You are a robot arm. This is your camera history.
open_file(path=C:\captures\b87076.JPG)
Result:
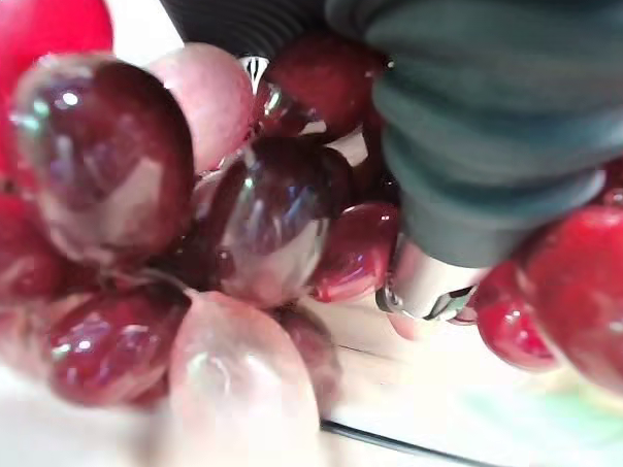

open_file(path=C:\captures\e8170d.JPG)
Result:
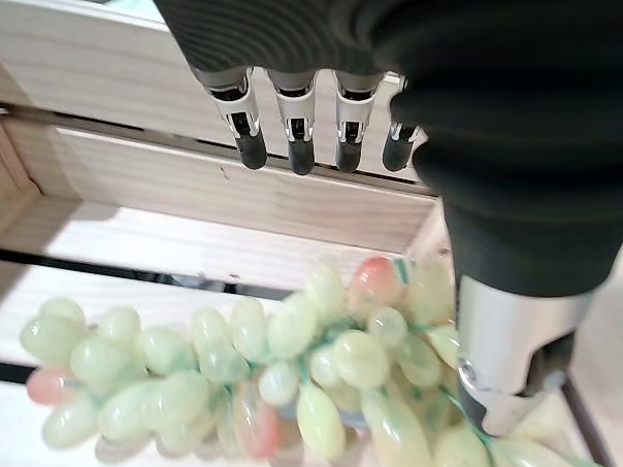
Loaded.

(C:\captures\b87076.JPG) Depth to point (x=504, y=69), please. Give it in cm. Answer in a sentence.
The distance from the camera to point (x=504, y=69) is 4.6 centimetres.
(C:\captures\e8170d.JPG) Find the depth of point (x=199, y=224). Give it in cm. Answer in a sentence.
From where the picture was taken, point (x=199, y=224) is about 27.6 centimetres away.
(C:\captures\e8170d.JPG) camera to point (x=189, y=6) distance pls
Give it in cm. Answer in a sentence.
Measured from the camera, point (x=189, y=6) is 6.8 centimetres away.
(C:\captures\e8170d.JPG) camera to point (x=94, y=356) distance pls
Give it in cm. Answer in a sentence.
Relative to the camera, point (x=94, y=356) sits at a depth of 15.4 centimetres.
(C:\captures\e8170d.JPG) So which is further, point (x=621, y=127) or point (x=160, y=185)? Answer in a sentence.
Of the two, point (x=621, y=127) and point (x=160, y=185), the farther is point (x=160, y=185).
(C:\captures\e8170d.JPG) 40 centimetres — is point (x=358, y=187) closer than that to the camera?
Yep
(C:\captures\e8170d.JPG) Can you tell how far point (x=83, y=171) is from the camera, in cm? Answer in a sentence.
The depth at point (x=83, y=171) is 26.8 centimetres.
